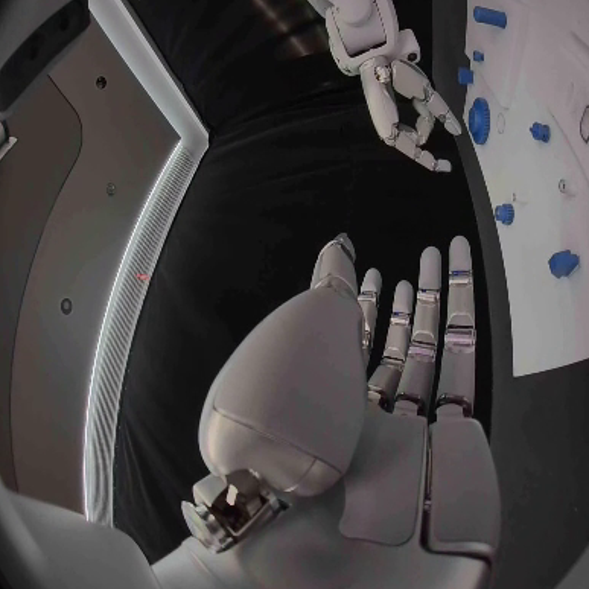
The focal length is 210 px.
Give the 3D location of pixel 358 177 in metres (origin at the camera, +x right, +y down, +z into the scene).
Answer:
(0.243, -0.363, 0.718)

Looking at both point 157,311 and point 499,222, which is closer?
point 499,222

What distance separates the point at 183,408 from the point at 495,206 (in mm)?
1119

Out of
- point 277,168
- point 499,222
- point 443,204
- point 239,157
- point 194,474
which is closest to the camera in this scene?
point 499,222

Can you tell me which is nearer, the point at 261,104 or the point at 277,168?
the point at 277,168

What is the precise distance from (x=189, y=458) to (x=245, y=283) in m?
0.663

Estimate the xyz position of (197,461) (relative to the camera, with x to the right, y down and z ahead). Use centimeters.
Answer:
(-41.5, 56.0, 71.7)

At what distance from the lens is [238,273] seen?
857 millimetres

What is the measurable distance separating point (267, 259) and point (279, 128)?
2.305 ft

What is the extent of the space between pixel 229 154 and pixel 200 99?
1.683ft

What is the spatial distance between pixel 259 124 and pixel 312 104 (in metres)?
0.380

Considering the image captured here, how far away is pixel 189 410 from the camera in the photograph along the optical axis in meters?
0.795

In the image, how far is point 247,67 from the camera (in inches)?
38.53

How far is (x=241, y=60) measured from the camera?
947 mm

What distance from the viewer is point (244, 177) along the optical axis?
1041mm

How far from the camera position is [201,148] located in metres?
1.356

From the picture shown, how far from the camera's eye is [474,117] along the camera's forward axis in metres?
0.188

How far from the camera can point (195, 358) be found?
0.846 m

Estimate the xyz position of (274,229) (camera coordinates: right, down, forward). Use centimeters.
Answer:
(-8.3, -21.5, 83.2)

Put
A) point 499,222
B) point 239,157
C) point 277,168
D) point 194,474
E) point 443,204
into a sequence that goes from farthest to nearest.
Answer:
point 239,157, point 277,168, point 194,474, point 443,204, point 499,222

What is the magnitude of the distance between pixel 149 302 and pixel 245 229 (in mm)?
779

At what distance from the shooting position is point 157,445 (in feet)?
2.711
